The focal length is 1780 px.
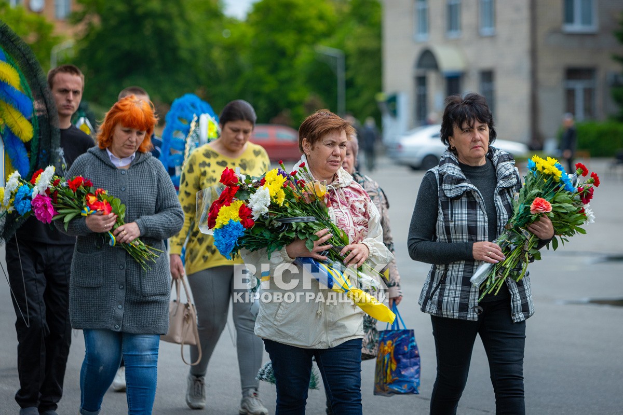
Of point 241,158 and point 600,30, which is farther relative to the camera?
point 600,30

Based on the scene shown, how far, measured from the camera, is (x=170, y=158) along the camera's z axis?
14.0 m

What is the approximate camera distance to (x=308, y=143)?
331 inches

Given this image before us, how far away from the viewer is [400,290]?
10.7 meters

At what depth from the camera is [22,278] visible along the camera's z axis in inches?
402

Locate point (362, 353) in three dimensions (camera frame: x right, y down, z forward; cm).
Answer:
(30, 85, 1033)

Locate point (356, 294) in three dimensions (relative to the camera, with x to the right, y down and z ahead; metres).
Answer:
(0.20, 0.39, 8.00)

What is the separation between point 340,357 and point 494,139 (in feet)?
5.56

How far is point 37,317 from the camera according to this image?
405 inches

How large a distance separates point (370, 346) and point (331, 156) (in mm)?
2317

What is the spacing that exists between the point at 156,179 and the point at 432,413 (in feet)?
6.51

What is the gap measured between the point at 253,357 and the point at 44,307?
5.17 ft

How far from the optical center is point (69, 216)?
348 inches

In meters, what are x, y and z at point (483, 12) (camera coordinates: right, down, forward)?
(7.68, -8.70, 79.50)

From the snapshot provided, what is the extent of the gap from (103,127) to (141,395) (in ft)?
4.84

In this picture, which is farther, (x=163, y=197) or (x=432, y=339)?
(x=432, y=339)

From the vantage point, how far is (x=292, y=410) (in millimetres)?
8141

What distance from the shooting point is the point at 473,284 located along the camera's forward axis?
27.7ft

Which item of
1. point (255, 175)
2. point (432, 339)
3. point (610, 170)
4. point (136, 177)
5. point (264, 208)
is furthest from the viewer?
point (610, 170)

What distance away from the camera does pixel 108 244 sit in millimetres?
9250

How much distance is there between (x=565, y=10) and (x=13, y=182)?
68910 millimetres

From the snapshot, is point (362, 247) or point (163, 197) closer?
point (362, 247)

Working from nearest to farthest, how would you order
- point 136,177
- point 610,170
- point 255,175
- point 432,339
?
point 136,177, point 255,175, point 432,339, point 610,170
